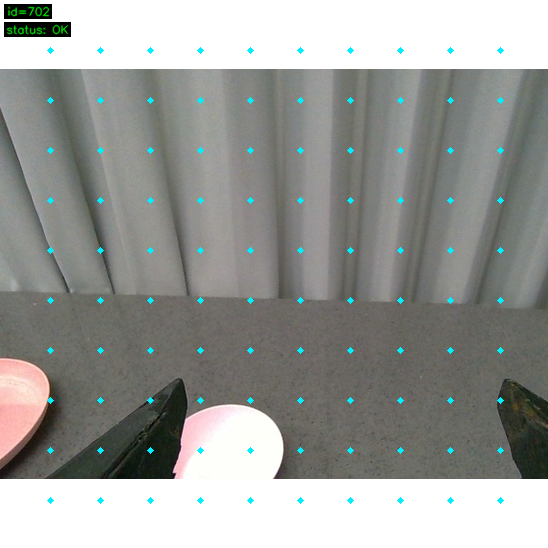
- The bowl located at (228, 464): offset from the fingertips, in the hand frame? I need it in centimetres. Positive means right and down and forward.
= -8.9, 28.3, 18.9
